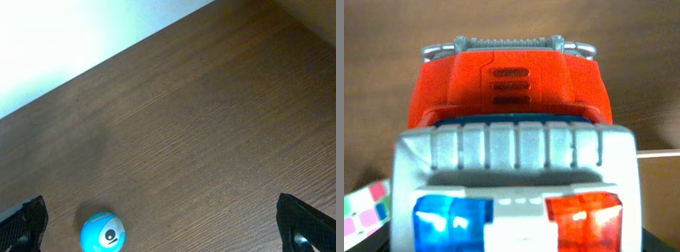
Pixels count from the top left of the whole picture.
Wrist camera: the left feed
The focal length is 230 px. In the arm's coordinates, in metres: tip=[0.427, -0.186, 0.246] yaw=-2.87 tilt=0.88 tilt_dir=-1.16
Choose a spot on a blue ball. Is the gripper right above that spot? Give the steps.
Blue ball: pixel (101, 234)
Going straight down, the gripper lands at: (184, 224)
Error right in the image ≈ -0.100 m
Error up in the image ≈ -0.014 m
Image right, in the arm's axes = (cos(yaw), sin(yaw)) = (cos(-2.87), sin(-2.87)) = (-0.963, -0.268)
Image up, in the arm's axes = (-sin(yaw), cos(yaw)) = (0.268, -0.963)
Move = error right × image right + error up × image up = -0.100 × (-0.963, -0.268) + (-0.014) × (0.268, -0.963) = (0.093, 0.040) m
New position = tip + move = (0.427, -0.186) + (0.093, 0.040) = (0.520, -0.146) m
Length of the move = √(0.093² + 0.040²) = 0.101 m
Lined up (within 0.02 m)? 0.101 ≥ 0.02, so no
